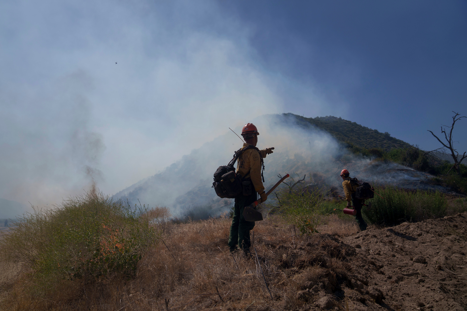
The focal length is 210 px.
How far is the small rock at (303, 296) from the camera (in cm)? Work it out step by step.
Endpoints: (296, 295), (311, 295)
Actual size ≈ 13.8 cm
Size in pixels = 311 − 296 = 15 px
Distance = focal length × actual size / size in pixels = 210 × 13.8 / 15 = 193.2 cm
